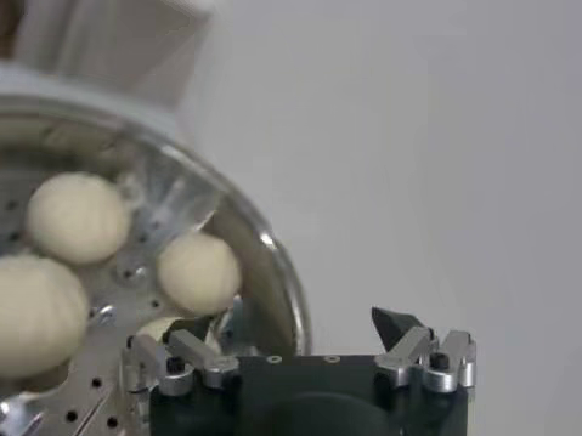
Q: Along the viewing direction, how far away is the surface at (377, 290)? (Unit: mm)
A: It's 514 mm away.
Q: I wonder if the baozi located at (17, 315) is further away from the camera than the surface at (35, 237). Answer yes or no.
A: No.
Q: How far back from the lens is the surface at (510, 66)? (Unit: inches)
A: The camera is 17.2 in from the surface at (510, 66).
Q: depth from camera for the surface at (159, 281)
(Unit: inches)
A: 13.2 in or so.
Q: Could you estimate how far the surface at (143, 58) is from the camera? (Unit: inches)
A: About 38.9 in from the camera.
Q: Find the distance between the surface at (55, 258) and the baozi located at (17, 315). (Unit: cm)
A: I get 8.7 cm.
